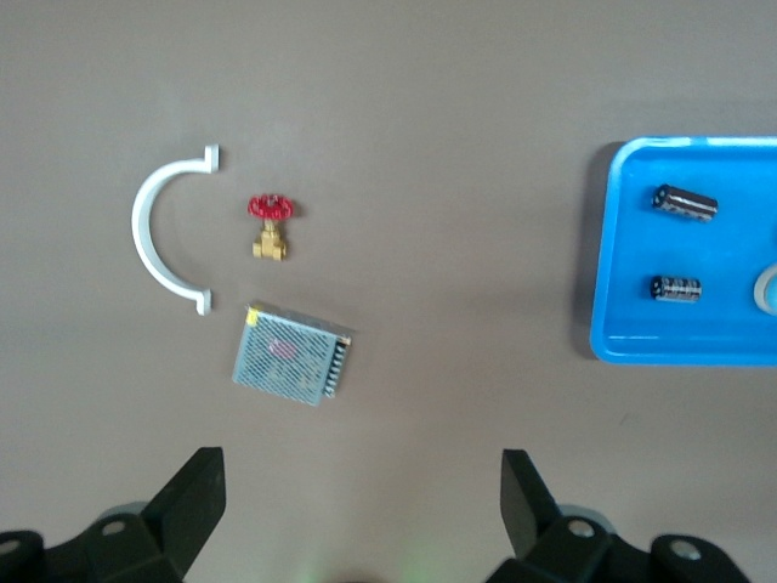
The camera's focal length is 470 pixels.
Suppose the perforated metal power supply is pushed on its right side, camera view. Does it slide toward the capacitor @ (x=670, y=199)? Answer: no
Suppose a detector swapped the horizontal pixel positions of the perforated metal power supply and the capacitor, with x growing rightward. Would the x-value it gives the capacitor be too large or too small? Answer: too small
If this photo were placed immediately to the left of another photo, would the blue tray @ (x=724, y=252) be closer to the join than to this photo's outer edge? Answer: yes
